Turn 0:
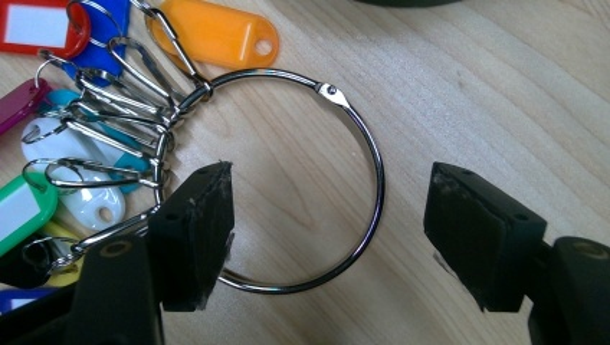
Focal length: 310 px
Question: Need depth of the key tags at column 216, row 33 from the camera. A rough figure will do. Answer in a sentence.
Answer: That's 12 centimetres.

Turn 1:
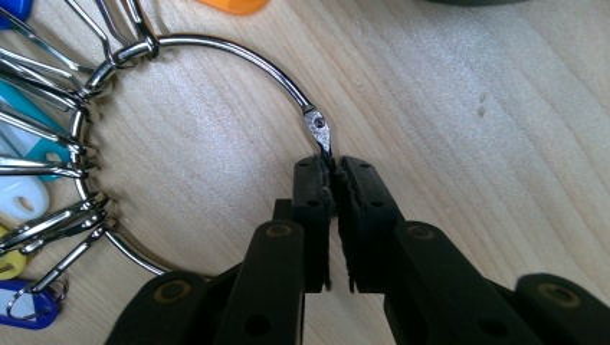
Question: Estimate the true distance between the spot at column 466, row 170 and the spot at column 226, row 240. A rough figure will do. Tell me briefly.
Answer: ~9 centimetres

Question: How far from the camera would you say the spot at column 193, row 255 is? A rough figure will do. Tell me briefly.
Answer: Maybe 12 centimetres.

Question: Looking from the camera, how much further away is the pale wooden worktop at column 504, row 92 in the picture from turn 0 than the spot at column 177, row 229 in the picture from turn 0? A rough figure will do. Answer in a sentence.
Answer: The pale wooden worktop at column 504, row 92 in the picture from turn 0 is 6 centimetres farther back.

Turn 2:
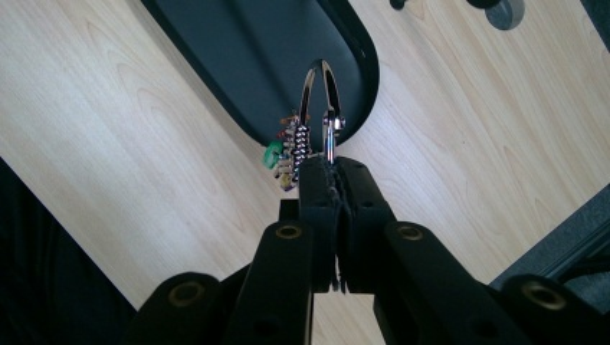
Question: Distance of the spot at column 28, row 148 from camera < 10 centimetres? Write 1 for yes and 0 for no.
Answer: 0

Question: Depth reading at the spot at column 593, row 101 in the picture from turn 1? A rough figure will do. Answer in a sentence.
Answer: Its depth is about 10 centimetres.

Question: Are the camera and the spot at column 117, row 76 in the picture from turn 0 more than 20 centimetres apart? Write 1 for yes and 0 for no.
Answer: 0

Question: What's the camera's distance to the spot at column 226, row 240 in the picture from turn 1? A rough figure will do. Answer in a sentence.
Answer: The camera is 12 centimetres from the spot at column 226, row 240 in the picture from turn 1.

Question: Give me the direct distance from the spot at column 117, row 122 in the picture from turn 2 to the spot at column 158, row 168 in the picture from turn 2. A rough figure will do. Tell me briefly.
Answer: Approximately 6 centimetres.

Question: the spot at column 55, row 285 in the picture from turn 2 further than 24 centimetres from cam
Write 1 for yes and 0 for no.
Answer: 1

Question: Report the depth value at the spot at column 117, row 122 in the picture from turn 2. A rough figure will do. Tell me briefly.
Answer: Somewhere near 30 centimetres.

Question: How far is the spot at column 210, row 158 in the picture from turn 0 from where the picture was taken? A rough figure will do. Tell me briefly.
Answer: Roughly 12 centimetres.

